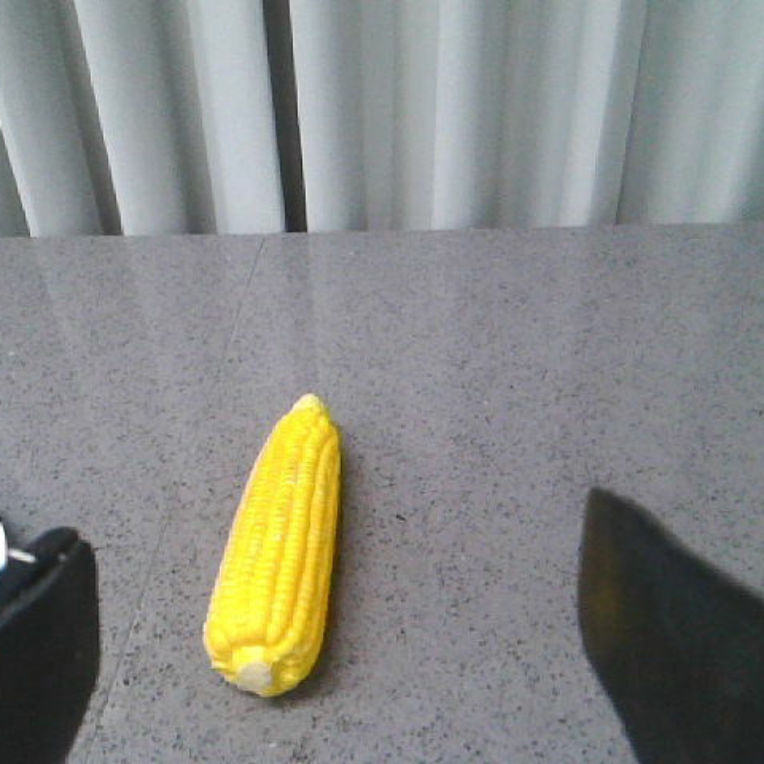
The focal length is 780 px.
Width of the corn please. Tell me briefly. 4.6 cm, roughly.
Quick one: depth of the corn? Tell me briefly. The camera is 30.6 cm from the corn.
